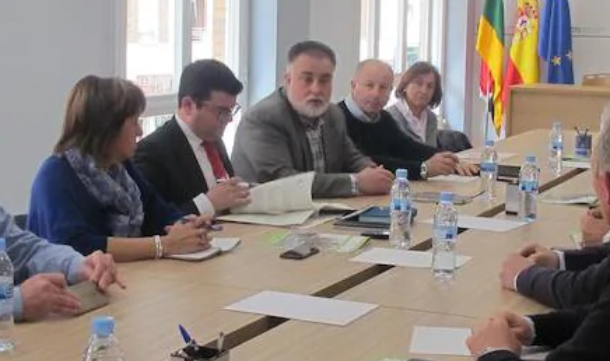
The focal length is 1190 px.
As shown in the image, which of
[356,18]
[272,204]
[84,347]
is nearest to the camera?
[84,347]

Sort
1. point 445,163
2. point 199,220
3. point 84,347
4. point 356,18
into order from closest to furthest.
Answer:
point 84,347 < point 199,220 < point 445,163 < point 356,18

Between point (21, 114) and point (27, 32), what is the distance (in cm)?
43

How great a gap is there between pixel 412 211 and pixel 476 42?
365 inches

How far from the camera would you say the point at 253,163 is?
16.2 ft

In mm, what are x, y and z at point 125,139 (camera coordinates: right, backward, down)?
(-542, -3559, -125)

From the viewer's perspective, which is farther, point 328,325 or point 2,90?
point 2,90

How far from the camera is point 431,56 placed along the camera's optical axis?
516 inches

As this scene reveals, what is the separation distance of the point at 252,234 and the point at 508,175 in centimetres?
175

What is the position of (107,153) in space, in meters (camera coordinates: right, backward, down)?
(-0.59, -3.54, -0.08)

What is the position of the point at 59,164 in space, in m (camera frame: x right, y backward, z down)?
(-0.73, -3.48, -0.05)

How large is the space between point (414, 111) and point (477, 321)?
157 inches

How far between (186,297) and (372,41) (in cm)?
877

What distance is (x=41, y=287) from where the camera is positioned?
9.00 ft

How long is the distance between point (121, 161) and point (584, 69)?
10149 mm

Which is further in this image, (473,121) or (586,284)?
(473,121)

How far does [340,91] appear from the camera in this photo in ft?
33.5

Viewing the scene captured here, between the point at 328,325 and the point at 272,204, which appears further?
the point at 272,204

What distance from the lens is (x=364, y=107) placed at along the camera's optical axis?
5.98 meters

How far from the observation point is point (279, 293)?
3.10 meters

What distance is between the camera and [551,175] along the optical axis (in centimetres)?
582

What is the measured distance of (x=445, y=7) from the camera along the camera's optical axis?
518 inches

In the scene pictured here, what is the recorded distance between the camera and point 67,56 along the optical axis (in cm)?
660
